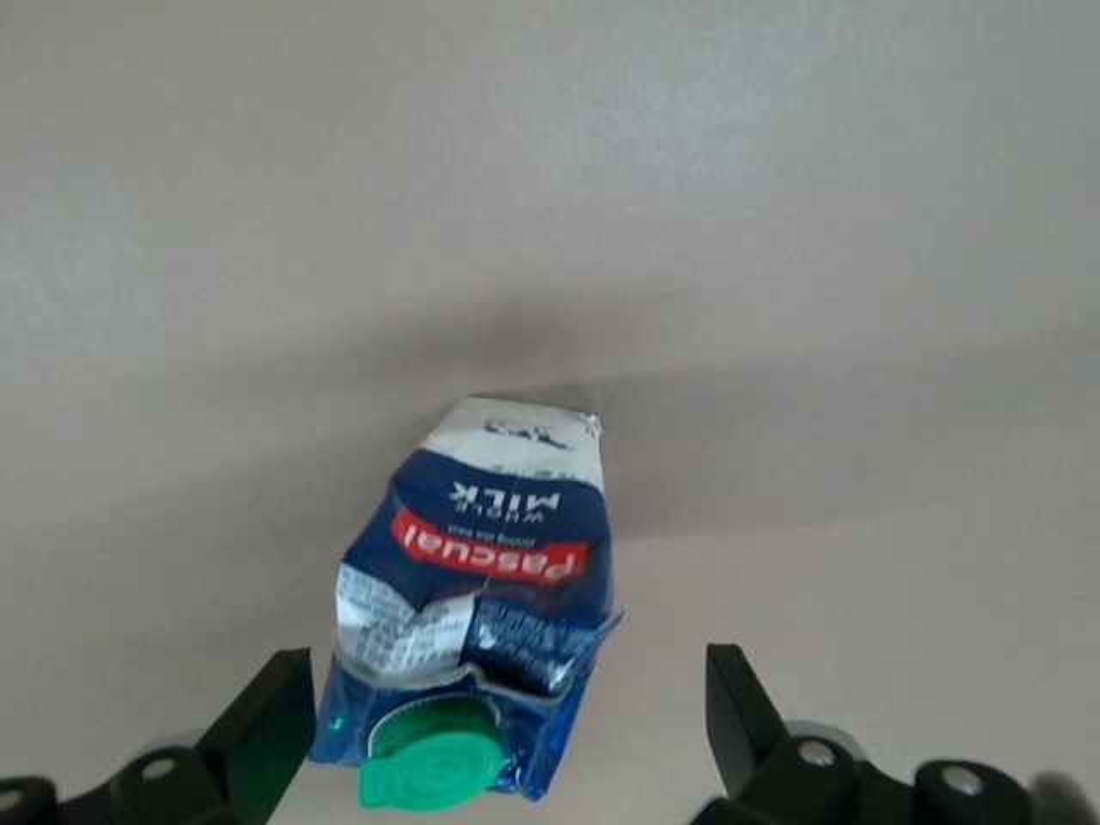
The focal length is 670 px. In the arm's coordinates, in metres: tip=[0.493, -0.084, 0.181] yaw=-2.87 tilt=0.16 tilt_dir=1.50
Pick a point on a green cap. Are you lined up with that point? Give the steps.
Green cap: pixel (437, 755)
Spot straight below the gripper: (522, 590)
Error right in the picture: about -0.019 m
Error up in the picture: about -0.028 m
Picture right, in the arm's axes = (cos(yaw), sin(yaw)) = (cos(-2.87), sin(-2.87)) = (-0.963, -0.268)
Picture up, in the arm's axes = (-sin(yaw), cos(yaw)) = (0.268, -0.963)
Move = error right * picture right + error up * picture up = -0.019 * (-0.963, -0.268) + (-0.028) * (0.268, -0.963) = (0.011, 0.032) m
Goal = tip + move = (0.493, -0.084) + (0.011, 0.032) = (0.504, -0.052) m
Length of the move = sqrt(0.011^2 + 0.032^2) = 0.034 m
Lined up (within 0.02 m)? 0.034 >= 0.02, so no
